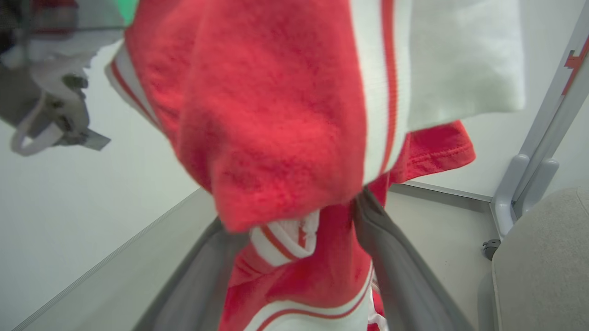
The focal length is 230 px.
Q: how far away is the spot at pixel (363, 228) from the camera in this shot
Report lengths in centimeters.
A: 8.6 centimeters
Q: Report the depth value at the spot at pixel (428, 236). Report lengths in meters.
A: 0.667 meters
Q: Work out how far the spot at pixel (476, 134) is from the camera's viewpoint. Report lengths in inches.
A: 24.5 inches
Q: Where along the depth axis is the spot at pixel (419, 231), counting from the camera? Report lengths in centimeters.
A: 68.4 centimeters
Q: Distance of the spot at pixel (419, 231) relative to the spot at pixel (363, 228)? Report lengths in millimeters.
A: 720 millimeters
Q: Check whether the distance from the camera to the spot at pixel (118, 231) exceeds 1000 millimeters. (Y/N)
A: N
